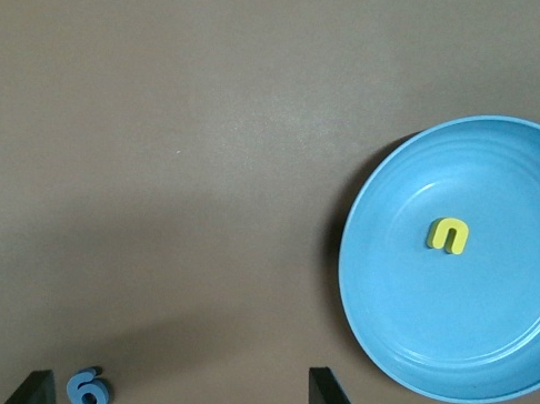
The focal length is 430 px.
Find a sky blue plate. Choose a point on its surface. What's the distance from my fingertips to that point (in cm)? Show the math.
Where the fingertips would meet: at (182, 374), depth ≈ 16.4 cm
Sky blue plate: at (508, 337), depth ≈ 30.7 cm
Ahead = object depth - fingertip depth = 30.7 - 16.4 = 14.3 cm
Right of the fingertips ≈ 22.5 cm
Down from the fingertips ≈ 2.7 cm
Total distance = √(ahead² + right² + down²) = √(14.3² + 22.5² + 2.7²) = 26.8 cm
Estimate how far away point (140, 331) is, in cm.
30.9
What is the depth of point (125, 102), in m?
0.297
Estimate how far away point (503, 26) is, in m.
0.303
